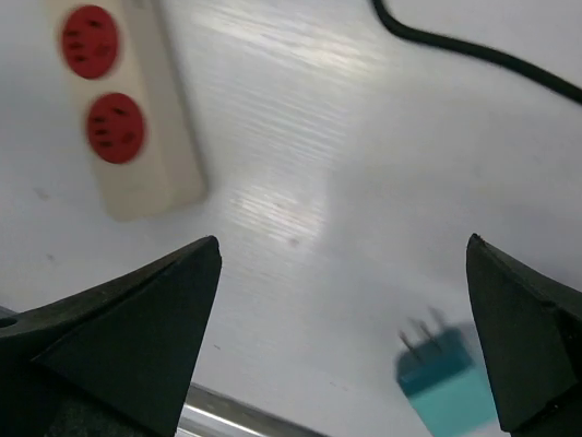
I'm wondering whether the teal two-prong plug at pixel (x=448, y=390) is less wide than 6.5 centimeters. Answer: yes
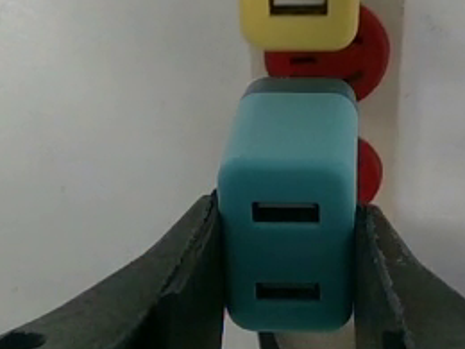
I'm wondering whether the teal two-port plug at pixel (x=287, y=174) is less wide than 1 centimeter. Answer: no
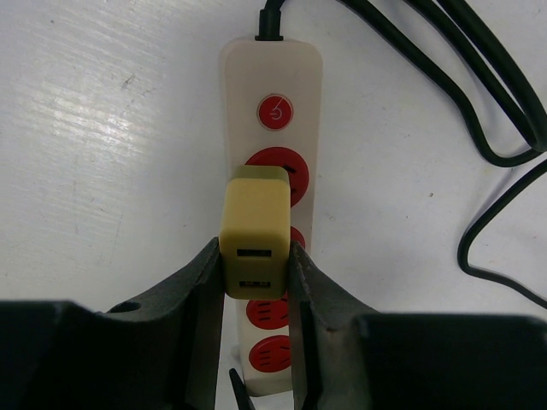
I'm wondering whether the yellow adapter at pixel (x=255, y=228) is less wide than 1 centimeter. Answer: no
